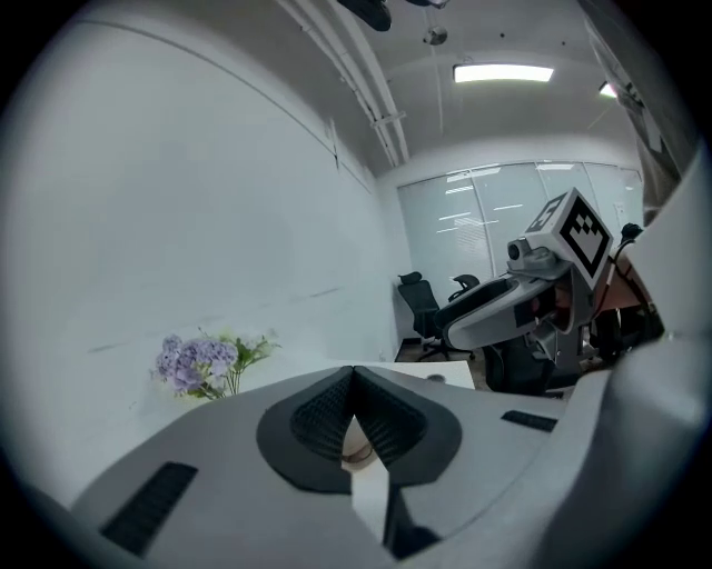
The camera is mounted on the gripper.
**Need depth of the spot at (470, 188) from the camera.
A: 183.1 cm B: 126.0 cm**
A

**What is the distance between the camera and the spot at (353, 382)?
A: 24.4 cm B: 15.5 cm C: 9.8 cm D: 6.2 cm**
C

**please estimate depth for the spot at (330, 200)
A: 216.7 cm B: 101.9 cm C: 47.9 cm D: 22.5 cm**
B

**what is distance of the spot at (268, 188) to the camera
A: 23.8 cm B: 56.8 cm C: 36.8 cm**
B

